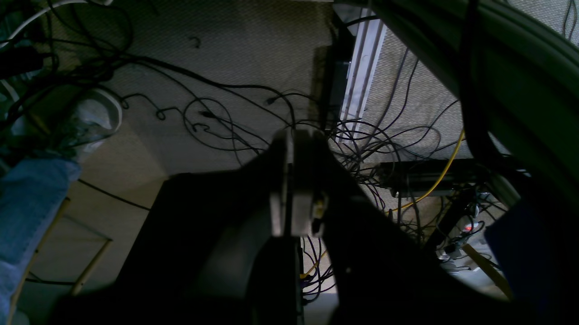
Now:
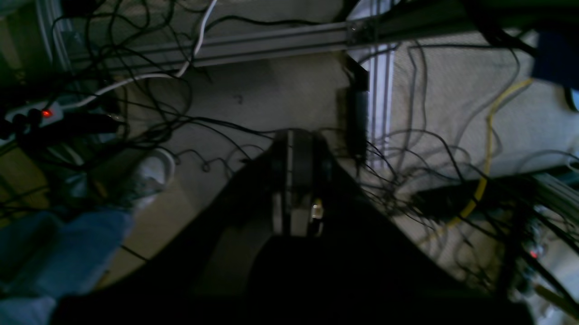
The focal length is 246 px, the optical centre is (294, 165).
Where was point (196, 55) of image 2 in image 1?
out of view
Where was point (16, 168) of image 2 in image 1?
out of view
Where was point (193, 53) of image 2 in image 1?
out of view
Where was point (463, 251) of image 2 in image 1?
[408, 213]
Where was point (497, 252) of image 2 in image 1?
[438, 217]
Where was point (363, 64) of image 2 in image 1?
[349, 26]
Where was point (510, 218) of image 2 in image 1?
[456, 194]
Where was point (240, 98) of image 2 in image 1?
[197, 41]
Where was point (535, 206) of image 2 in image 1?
[485, 189]
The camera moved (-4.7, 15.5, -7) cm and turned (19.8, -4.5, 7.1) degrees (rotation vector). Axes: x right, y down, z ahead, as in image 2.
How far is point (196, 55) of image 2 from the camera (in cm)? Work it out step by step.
Match in image 1: out of view, so can't triangulate
Depth by eye ≈ 62.3 cm
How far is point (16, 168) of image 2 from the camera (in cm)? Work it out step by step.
Match in image 1: out of view, so can't triangulate
Depth by eye ≈ 66.7 cm
